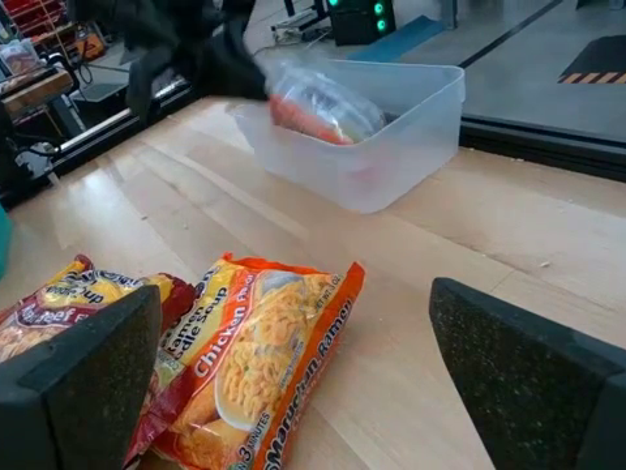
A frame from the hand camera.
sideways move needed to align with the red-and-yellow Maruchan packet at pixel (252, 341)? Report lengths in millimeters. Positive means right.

-10

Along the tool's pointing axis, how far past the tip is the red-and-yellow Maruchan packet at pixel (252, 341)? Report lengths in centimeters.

8.7

